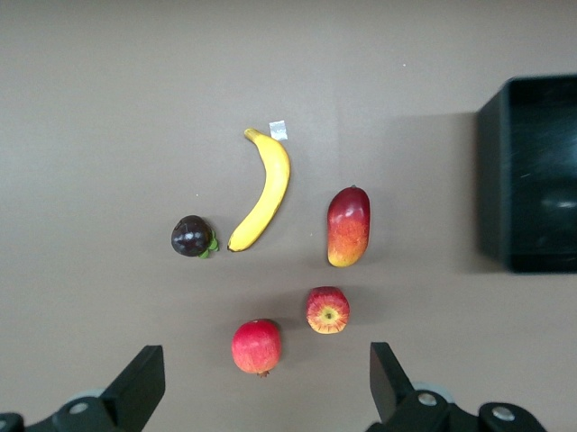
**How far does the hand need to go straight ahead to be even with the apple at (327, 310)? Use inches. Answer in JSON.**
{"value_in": 13.2}

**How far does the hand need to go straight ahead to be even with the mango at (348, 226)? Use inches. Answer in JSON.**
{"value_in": 13.3}

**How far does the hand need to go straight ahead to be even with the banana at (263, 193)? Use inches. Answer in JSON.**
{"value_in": 14.6}

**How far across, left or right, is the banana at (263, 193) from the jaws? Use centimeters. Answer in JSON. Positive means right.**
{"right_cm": -3.2}

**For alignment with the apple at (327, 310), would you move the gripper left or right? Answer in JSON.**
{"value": "right"}

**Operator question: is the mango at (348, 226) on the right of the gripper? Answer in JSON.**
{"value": true}

